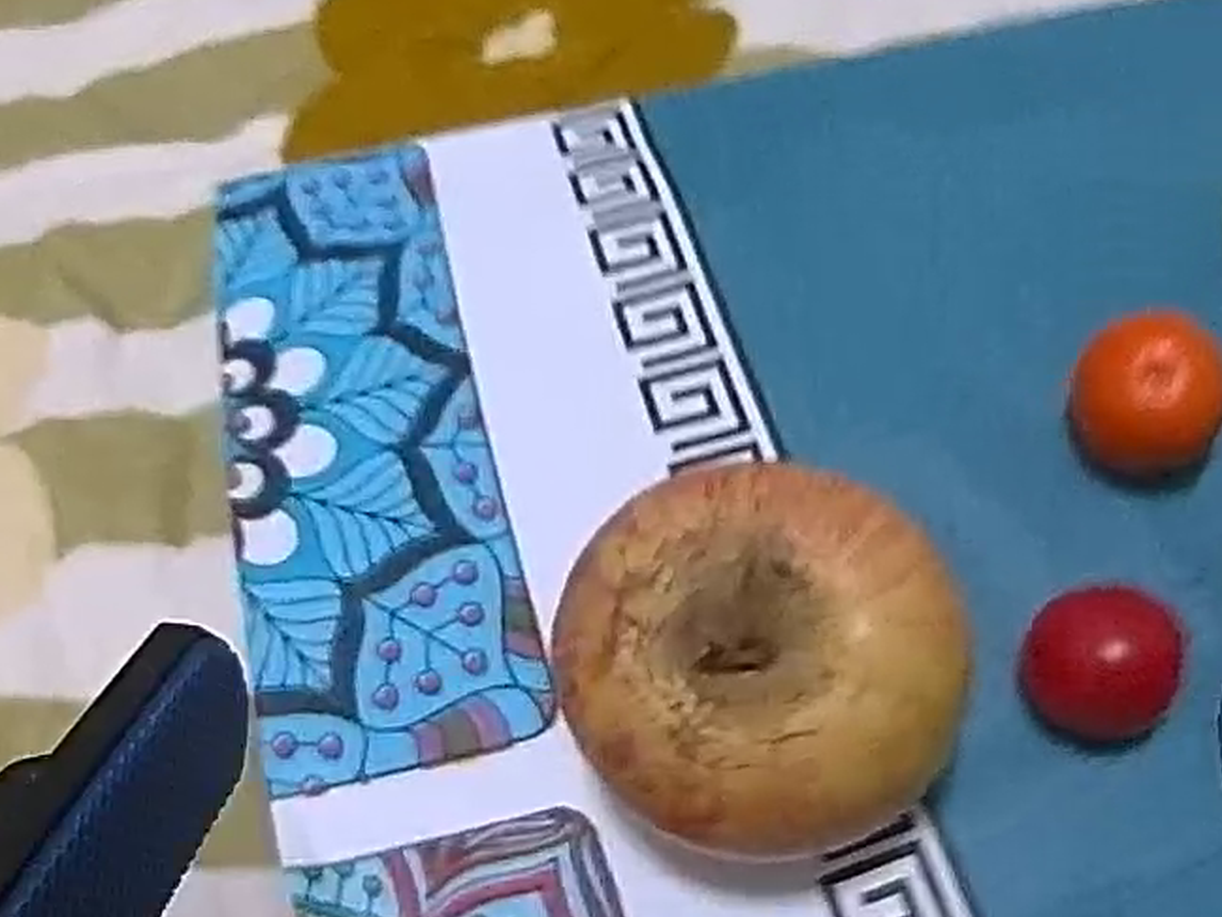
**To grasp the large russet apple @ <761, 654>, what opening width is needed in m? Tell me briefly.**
About 0.068 meters.

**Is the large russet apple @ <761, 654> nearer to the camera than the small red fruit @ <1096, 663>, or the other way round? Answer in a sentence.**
I'd say the large russet apple.

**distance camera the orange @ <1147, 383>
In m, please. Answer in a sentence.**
That's 0.244 meters.

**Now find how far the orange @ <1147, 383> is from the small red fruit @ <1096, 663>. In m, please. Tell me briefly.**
Straight line: 0.066 meters.

